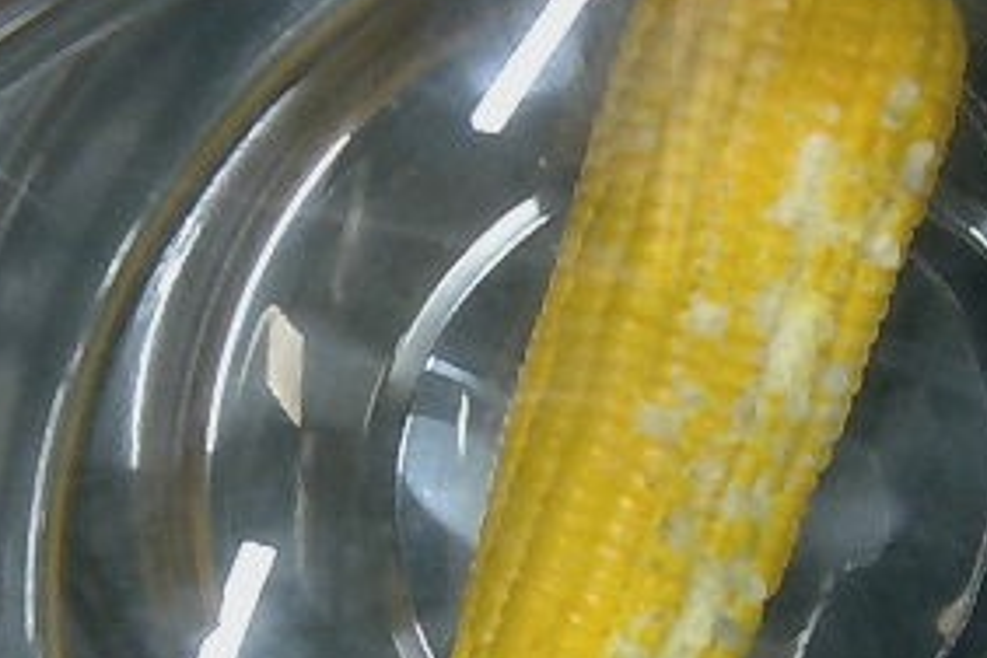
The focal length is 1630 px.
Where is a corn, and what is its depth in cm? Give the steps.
Position in the image: (775, 124)
Endpoints: (536, 329), (843, 427)
Apparent span = sqrt((843 - 536)^2 + (427 - 329)^2) = 322 px
Actual span: about 4.9 cm
Depth = focal length * actual span / apparent span = 1630 * 4.9 / 322 = 24.8 cm
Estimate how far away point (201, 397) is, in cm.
23.9
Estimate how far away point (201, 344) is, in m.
0.23
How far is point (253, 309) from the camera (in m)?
0.24
